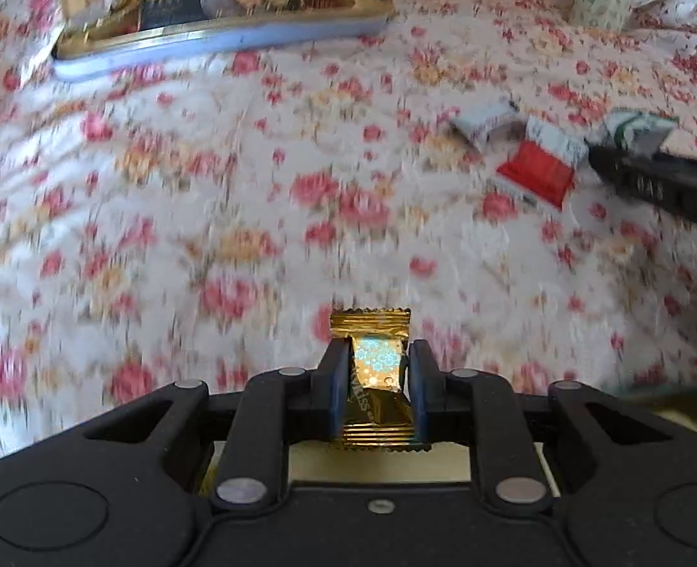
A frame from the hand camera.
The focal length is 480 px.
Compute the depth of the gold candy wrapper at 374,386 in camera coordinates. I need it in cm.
13.9 cm.

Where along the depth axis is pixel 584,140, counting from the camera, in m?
0.303 m.

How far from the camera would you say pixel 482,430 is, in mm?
78 mm.

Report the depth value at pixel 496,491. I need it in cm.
6.0 cm.

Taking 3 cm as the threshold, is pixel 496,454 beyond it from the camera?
Yes.

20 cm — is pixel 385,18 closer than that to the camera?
No.

